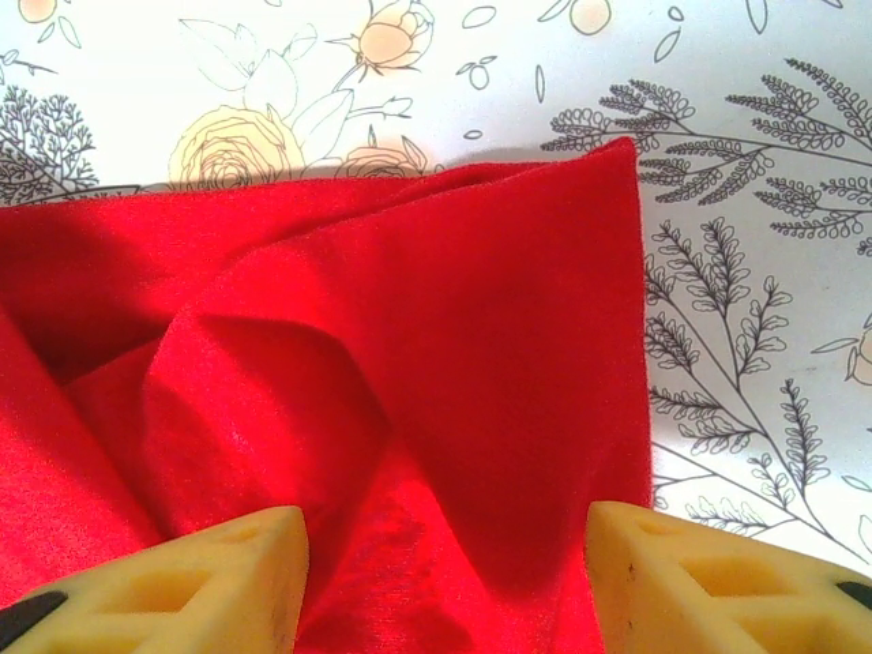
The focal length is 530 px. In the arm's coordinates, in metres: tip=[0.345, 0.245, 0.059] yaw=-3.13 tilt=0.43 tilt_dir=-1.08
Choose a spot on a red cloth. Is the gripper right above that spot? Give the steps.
Red cloth: pixel (403, 360)
Going straight down, the gripper lands at: (467, 483)
Gap right in the picture: about -0.015 m
Gap up in the picture: about 0.027 m
Picture right, in the arm's axes = (cos(yaw), sin(yaw)) = (cos(-3.13), sin(-3.13)) = (-1.000, -0.012)
Picture up, in the arm's axes = (-sin(yaw), cos(yaw)) = (0.012, -1.000)
Move = gap right * picture right + gap up * picture up = -0.015 * (-1.000, -0.012) + 0.027 * (0.012, -1.000) = (0.015, -0.027) m
Target = tip + move = (0.345, 0.245) + (0.015, -0.027) = (0.360, 0.218) m
Distance to move = sqrt(0.015^2 + (-0.027)^2) = 0.031 m
Lined up (within 0.02 m)? 0.031 >= 0.02, so no
